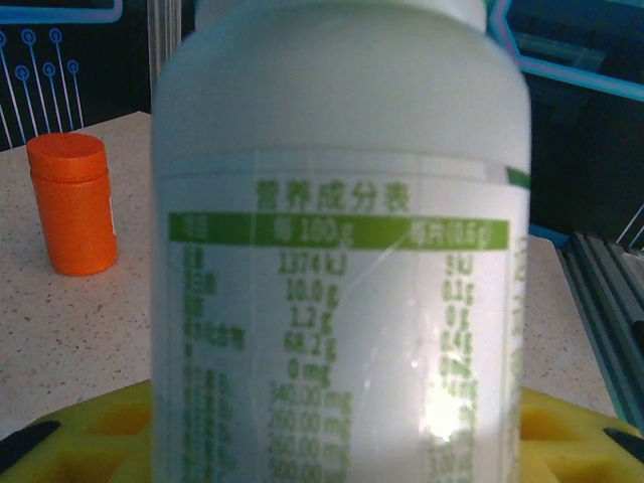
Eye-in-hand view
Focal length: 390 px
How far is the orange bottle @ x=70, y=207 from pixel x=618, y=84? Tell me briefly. Around 63.5 centimetres, point to point.
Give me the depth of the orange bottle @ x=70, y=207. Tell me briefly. 29.6 centimetres.
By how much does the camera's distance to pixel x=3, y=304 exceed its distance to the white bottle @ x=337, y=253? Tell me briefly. By about 24.8 centimetres.
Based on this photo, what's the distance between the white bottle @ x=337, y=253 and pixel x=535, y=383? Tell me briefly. Straight line: 35.4 centimetres.
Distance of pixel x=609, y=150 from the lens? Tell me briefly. Roughly 53.8 centimetres from the viewpoint.
